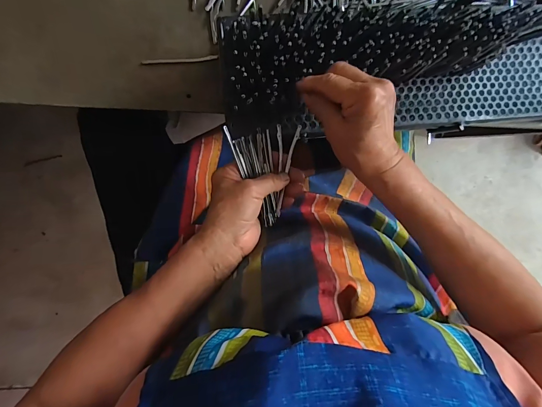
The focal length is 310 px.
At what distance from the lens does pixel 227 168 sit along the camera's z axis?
33.9 cm

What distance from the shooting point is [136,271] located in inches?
15.80

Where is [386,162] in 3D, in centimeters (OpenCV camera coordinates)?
(11.2, -4.0, 29.4)

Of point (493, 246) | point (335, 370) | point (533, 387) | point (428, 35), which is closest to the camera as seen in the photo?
point (335, 370)

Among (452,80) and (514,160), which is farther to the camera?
(514,160)

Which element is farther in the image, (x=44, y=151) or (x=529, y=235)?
(x=529, y=235)

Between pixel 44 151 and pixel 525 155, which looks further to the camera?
pixel 525 155

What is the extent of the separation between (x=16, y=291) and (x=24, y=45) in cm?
78.0

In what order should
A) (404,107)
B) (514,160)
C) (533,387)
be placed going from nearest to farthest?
(533,387), (404,107), (514,160)

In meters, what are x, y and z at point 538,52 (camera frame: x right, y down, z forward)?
(0.359, -0.203, 0.401)

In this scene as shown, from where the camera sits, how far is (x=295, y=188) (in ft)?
1.175

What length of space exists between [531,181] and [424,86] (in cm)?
97.9

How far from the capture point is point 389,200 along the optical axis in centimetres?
30.1

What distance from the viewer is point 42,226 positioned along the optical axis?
0.897 metres

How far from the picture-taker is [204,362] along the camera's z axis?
0.646 feet

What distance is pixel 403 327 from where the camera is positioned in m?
0.210

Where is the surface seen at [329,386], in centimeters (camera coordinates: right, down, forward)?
(3.1, 9.5, 16.4)

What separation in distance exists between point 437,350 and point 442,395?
32mm

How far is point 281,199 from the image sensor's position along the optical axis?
36.4cm

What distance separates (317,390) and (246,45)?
1.021 feet

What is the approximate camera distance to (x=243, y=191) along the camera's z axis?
1.018 feet

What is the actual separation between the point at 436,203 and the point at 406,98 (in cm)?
16.2

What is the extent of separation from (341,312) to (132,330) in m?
0.186
